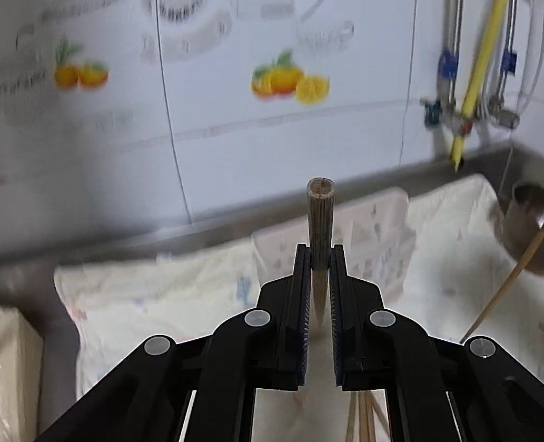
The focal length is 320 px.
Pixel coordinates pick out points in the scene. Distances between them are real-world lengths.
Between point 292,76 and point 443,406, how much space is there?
1.207 feet

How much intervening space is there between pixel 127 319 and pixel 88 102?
276 millimetres

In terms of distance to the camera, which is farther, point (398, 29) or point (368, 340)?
point (398, 29)

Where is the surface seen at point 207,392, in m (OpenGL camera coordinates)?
(-0.015, -0.036, -0.061)

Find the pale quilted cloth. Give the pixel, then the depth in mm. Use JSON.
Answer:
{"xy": [149, 306], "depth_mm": 414}

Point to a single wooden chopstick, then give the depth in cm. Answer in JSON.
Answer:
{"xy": [320, 222], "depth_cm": 10.8}

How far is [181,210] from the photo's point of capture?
0.41m

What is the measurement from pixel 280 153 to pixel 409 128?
212mm

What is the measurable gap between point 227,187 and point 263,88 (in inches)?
5.26

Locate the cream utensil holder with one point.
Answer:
(370, 237)

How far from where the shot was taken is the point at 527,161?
0.51m

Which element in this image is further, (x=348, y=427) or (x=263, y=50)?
(x=263, y=50)

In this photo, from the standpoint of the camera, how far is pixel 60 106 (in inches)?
11.36

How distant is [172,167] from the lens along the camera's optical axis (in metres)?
0.38

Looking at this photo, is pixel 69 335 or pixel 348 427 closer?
pixel 348 427

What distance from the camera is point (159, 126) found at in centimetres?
34.3

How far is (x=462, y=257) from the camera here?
1.523 ft

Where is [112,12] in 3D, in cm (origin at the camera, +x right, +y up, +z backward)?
(-17.4, 20.0, -25.2)

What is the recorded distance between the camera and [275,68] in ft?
1.12

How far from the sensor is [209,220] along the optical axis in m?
0.41
